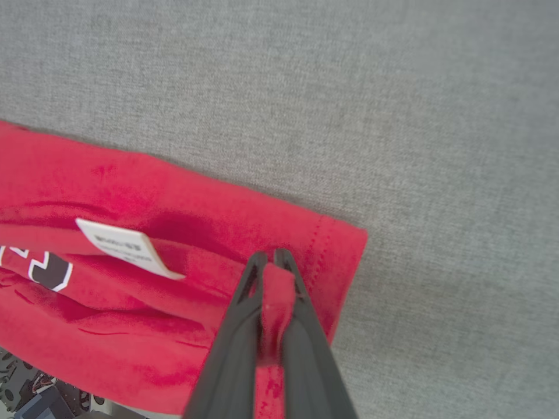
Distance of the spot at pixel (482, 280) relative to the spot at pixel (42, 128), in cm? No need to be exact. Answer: around 21 centimeters
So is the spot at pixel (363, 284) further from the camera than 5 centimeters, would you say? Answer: yep
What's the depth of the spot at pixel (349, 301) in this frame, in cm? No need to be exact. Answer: around 12 centimeters
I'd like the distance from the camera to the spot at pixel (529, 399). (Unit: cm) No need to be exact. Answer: around 11 centimeters
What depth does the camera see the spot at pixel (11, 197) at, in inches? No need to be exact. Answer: around 6 inches
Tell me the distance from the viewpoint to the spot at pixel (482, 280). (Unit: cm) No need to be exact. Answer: around 11 centimeters
